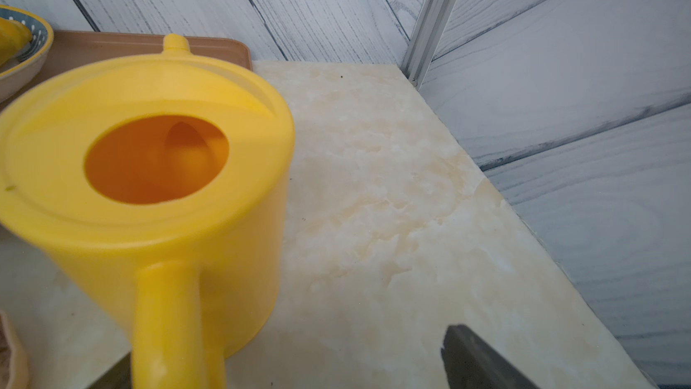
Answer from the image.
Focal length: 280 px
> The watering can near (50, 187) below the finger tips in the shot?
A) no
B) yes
A) no
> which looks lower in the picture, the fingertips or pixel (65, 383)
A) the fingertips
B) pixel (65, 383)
B) pixel (65, 383)
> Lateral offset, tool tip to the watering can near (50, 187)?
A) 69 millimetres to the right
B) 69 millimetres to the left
B) 69 millimetres to the left
